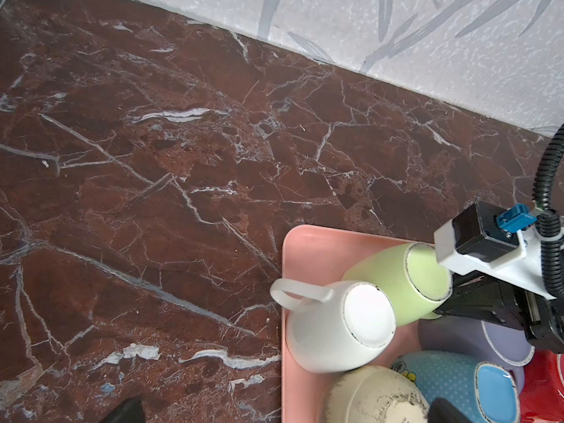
Prompt: Swiping the green mug at x=405, y=270 away from the gripper: left or right, from the camera's view?
Response: right

Prompt: If you scatter-plot the objects' pixel coordinates on matplotlib's default y-up axes without inverting them, which of the green mug at x=405, y=270 or the blue mug at x=475, y=385 is plotted higher?
Response: the blue mug

Prompt: Because of the blue mug at x=475, y=385, which side of the frame is the safe lane, right or left?
Response: left

Prompt: Would a rule saying the gripper must be to the right of the blue mug at x=475, y=385, in the camera's view, be satisfied?
Response: no

